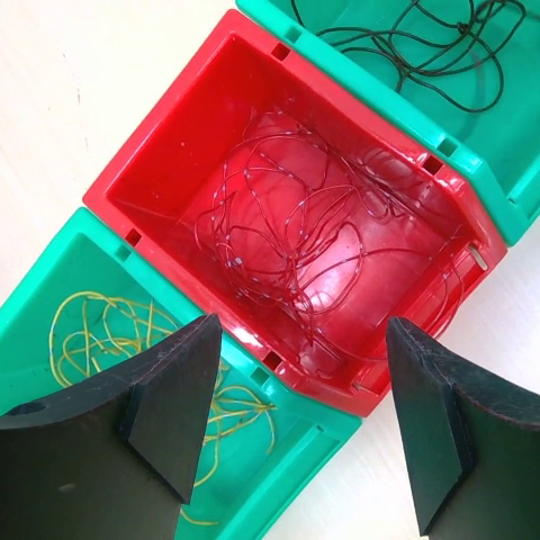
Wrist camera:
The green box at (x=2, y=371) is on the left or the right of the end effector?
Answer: The green box at (x=2, y=371)? left.
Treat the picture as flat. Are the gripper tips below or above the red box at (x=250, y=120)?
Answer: The gripper tips appear below the red box at (x=250, y=120) in the picture.
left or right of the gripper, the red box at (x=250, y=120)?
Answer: That's left.
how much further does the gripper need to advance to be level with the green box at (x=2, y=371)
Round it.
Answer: 0.03 meters ahead.
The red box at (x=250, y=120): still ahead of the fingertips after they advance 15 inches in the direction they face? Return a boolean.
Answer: false
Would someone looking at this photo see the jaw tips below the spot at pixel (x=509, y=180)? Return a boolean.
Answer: True.
